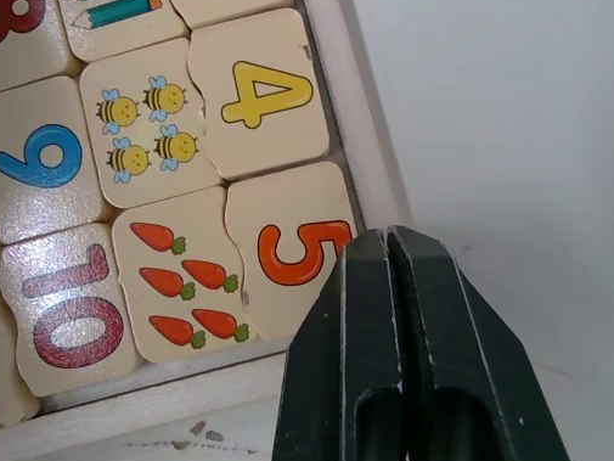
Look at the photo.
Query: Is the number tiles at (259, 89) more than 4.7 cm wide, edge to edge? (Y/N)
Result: N.
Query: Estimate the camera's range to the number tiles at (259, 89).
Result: 11 cm.
